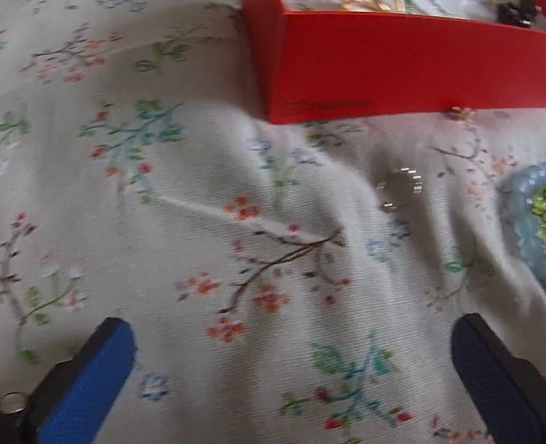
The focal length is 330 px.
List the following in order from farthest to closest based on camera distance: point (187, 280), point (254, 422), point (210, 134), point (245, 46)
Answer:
point (245, 46)
point (210, 134)
point (187, 280)
point (254, 422)

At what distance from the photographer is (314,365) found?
0.399ft

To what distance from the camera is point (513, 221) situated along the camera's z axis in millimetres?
154

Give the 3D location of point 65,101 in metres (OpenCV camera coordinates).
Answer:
(-0.100, -0.056, 0.161)

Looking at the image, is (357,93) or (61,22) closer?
(357,93)

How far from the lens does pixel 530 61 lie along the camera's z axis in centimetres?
15.3

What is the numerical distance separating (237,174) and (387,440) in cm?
11.1

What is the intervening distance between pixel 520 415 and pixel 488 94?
16.4 cm

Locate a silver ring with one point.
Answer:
(399, 188)

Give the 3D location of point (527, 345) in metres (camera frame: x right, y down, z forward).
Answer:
(0.101, 0.052, 0.128)

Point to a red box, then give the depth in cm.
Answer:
[407,72], 15.0 cm

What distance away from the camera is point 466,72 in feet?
0.511

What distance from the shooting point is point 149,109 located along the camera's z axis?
0.522 ft

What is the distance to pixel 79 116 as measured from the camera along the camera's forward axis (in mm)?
158

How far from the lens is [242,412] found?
0.113 meters

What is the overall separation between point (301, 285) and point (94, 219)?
0.268 feet

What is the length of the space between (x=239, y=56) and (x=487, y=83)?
125 millimetres

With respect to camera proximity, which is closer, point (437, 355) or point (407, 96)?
point (437, 355)

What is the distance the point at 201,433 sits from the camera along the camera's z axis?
0.360ft
